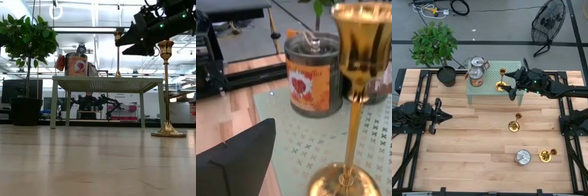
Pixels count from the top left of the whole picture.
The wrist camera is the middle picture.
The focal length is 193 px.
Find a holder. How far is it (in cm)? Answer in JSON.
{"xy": [314, 74], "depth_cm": 21.9}
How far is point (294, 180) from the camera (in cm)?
19.0
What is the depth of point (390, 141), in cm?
22.7
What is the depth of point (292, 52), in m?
0.216
